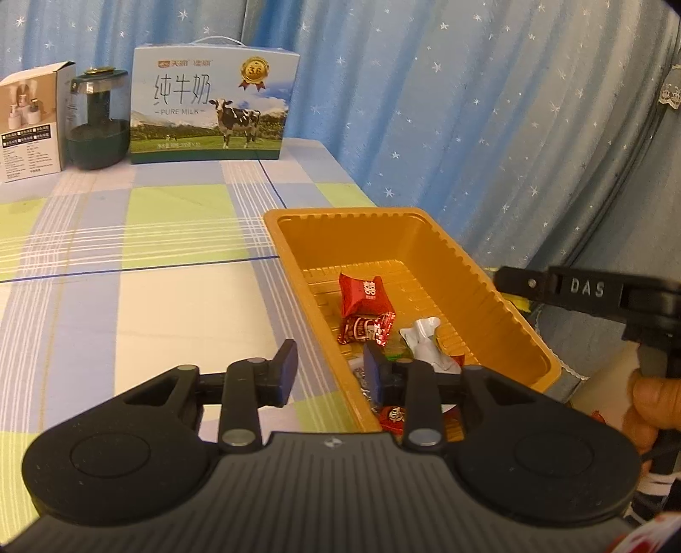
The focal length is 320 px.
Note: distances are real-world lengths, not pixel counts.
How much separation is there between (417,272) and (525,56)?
74.8cm

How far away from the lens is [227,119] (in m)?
0.465

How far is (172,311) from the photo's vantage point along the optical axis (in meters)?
0.267

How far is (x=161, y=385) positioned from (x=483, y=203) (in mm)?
1049

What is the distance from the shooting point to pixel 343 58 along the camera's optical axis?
1.999 ft

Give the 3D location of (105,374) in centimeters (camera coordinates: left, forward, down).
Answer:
(18.4, 20.0, 8.5)

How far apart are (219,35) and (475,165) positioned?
2.552 ft

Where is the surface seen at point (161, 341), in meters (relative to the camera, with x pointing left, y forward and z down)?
(0.147, 0.241, 0.062)

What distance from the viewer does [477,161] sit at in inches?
33.60

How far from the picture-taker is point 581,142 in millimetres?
674

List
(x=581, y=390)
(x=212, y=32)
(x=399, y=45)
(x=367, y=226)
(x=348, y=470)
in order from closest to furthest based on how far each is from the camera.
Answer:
(x=348, y=470)
(x=367, y=226)
(x=212, y=32)
(x=399, y=45)
(x=581, y=390)

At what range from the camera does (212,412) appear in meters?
0.209

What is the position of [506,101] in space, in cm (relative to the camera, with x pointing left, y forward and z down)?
(-48.7, 70.3, -47.2)

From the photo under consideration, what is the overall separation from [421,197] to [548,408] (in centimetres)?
85.0

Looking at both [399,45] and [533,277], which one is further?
[399,45]

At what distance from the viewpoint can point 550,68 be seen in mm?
603

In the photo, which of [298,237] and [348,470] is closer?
[348,470]

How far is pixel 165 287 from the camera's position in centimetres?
28.4

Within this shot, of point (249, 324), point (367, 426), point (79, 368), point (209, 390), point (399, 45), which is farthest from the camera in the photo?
point (399, 45)

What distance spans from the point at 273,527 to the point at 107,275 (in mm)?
324

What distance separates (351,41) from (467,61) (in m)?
0.288

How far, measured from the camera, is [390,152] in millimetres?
776

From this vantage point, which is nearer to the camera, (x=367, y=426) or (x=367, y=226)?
(x=367, y=426)
